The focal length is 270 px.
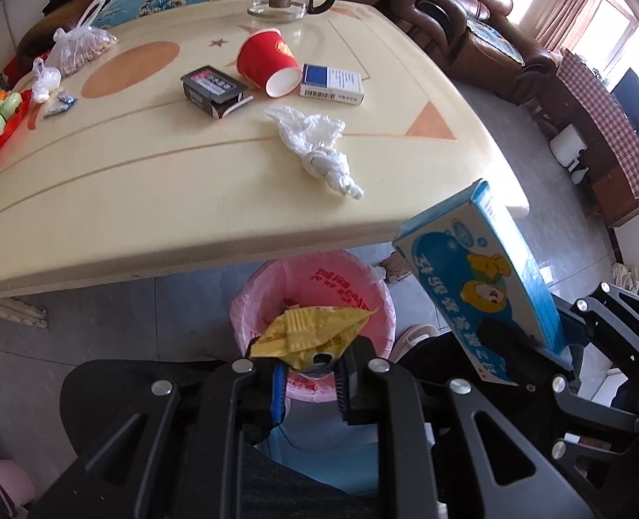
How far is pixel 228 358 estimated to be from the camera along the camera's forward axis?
613 mm

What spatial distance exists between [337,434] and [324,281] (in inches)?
16.49

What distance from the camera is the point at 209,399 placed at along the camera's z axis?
0.063m

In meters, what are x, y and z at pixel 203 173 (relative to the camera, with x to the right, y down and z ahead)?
(-0.120, -0.089, 0.246)

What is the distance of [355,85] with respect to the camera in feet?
1.004

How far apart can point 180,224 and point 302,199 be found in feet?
0.397

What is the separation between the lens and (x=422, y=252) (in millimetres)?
115

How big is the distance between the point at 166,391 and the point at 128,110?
0.390 meters

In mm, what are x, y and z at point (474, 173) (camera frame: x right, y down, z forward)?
(225, -122, 323)

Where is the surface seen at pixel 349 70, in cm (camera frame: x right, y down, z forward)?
(5.2, -30.9, 35.4)

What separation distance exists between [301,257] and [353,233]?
0.201m

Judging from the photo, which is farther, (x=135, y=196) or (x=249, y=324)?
(x=249, y=324)

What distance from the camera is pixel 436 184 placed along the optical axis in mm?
297

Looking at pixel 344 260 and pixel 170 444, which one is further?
pixel 344 260

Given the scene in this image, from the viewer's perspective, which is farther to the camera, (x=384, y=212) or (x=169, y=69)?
(x=169, y=69)

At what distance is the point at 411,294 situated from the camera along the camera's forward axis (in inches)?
29.40

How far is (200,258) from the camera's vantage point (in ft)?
0.783

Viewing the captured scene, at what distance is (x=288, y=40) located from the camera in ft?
1.206

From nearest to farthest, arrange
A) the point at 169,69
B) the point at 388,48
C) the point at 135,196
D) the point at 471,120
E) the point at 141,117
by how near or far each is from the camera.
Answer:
the point at 135,196, the point at 141,117, the point at 169,69, the point at 471,120, the point at 388,48

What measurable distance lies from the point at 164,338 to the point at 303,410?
0.407m

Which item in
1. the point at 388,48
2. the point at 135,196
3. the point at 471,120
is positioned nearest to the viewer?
the point at 135,196

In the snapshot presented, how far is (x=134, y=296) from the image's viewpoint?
61.0cm

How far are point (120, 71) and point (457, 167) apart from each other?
598 mm
